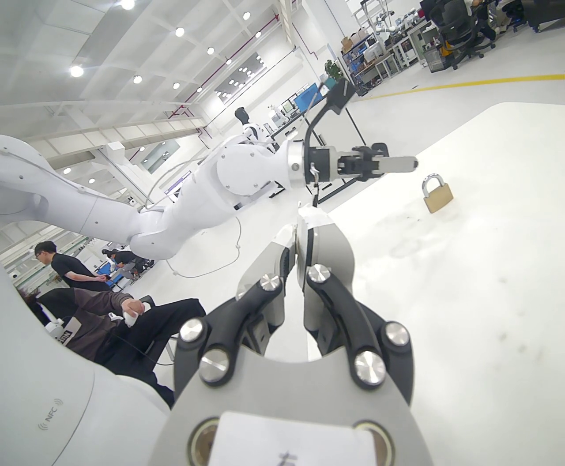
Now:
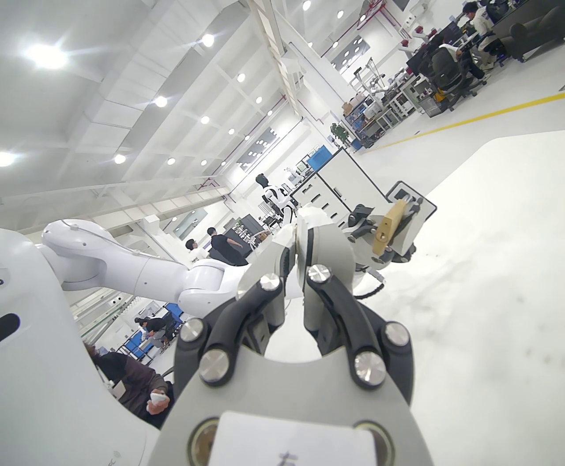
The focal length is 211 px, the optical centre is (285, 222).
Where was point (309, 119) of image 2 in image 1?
[302, 50]
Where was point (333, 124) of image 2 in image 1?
[329, 61]
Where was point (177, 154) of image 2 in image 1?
[144, 72]
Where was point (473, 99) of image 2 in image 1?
[479, 61]
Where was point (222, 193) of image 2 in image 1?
[196, 125]
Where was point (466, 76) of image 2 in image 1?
[477, 34]
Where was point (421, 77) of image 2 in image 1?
[431, 23]
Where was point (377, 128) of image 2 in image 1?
[375, 74]
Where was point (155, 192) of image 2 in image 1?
[118, 115]
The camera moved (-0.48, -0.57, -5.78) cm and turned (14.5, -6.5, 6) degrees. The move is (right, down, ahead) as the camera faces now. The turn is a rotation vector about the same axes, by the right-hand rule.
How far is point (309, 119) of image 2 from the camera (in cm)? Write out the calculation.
Match in image 1: (302, 50)
Lens distortion: too large to triangulate
Depth by eye ~ 603.0 cm
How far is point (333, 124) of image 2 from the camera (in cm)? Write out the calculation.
Match in image 1: (329, 61)
Lens distortion: small
Without the rotation = (329, 61) rotated by (-14.5, 6.5, -6) degrees = (334, 126)
Parallax in y = 126 - 124 = 2 px, too small to triangulate
Depth by eye ~ 605.5 cm
